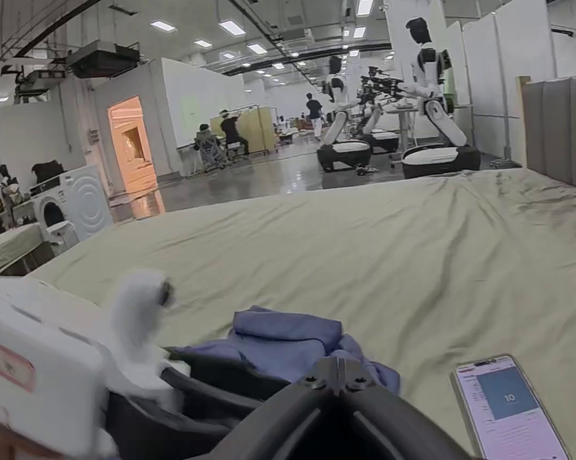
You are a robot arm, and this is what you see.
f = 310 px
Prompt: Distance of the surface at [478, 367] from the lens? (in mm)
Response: ~254 millimeters

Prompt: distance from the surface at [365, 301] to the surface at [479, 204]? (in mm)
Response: ~496 millimeters

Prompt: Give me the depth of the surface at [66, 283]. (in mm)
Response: ~746 millimeters

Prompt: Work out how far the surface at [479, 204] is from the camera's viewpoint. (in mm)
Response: ~692 millimeters

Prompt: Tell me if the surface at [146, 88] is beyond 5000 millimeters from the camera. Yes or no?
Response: yes

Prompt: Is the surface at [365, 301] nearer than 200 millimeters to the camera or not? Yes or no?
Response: no

